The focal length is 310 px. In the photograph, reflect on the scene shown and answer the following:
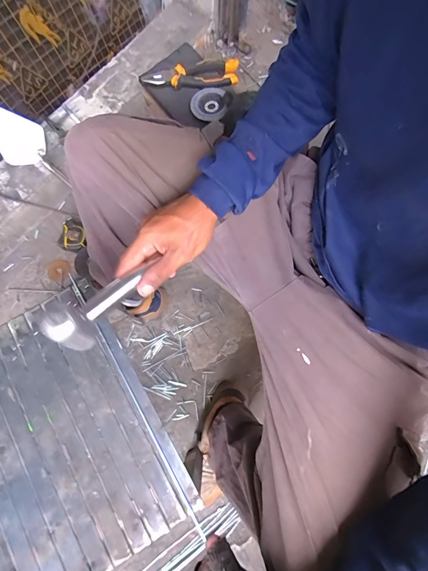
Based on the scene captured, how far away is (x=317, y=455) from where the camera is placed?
0.35m

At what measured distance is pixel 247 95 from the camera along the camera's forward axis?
0.59m

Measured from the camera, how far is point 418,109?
21.8cm

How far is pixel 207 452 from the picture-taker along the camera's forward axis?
68.6cm

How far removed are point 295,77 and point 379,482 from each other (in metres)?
0.45

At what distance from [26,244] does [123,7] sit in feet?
2.54

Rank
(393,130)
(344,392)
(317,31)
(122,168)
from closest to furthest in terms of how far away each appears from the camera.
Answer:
(393,130) < (317,31) < (344,392) < (122,168)

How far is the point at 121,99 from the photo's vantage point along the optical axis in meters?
0.91

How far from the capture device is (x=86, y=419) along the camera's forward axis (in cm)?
42.1

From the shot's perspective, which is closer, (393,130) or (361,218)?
(393,130)

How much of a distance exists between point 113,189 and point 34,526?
0.44 metres

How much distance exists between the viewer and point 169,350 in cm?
82.8

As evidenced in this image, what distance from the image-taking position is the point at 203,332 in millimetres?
828

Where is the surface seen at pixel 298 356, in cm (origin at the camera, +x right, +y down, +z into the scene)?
(10.5, 8.8, 39.0)

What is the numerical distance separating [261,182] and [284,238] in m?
0.08

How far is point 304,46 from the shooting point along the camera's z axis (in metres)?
0.34

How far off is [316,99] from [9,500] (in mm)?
609

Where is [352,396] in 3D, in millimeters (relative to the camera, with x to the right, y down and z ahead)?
(163, 130, 369)

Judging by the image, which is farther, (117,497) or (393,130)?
(117,497)

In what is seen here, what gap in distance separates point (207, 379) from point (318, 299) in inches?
19.86

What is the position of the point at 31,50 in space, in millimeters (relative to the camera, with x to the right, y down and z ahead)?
(-494, -635, 847)

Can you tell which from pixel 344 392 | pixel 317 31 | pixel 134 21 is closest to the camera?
pixel 317 31

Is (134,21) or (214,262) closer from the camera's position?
(214,262)
